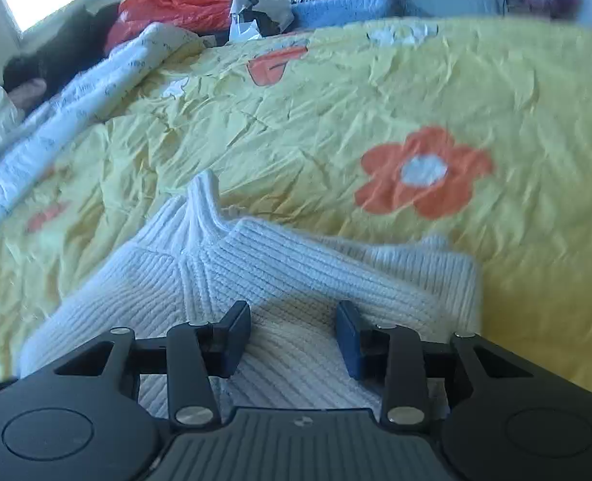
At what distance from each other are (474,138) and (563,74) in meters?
0.16

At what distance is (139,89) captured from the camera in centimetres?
54.3

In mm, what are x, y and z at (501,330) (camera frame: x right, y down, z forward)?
(95, 43, 143)

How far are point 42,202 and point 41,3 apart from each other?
188.5 centimetres

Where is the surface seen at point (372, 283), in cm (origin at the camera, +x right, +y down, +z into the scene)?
(2.9, 1.6, 13.3)

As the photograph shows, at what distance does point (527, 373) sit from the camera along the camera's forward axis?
66mm

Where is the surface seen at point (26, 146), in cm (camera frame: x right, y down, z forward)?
(-45.2, -15.0, 45.6)

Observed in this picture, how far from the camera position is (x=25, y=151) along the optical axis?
0.45 m

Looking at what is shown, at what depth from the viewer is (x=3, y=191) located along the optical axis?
421 millimetres

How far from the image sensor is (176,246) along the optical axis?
0.569 ft

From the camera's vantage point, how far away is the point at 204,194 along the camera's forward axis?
0.628 ft

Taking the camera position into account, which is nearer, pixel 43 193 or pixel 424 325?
pixel 424 325

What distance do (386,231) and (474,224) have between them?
5.3cm

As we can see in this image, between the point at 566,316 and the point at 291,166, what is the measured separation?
0.22 metres

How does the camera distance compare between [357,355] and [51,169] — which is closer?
[357,355]

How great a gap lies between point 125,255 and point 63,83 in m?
0.91

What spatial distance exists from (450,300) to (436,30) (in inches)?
16.66

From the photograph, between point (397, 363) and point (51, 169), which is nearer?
point (397, 363)

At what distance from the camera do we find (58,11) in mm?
1371

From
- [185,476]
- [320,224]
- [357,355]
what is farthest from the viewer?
[320,224]

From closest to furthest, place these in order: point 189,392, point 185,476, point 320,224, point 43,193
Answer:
point 185,476 → point 189,392 → point 320,224 → point 43,193

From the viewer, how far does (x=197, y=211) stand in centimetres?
18.5

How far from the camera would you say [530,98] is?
0.25m
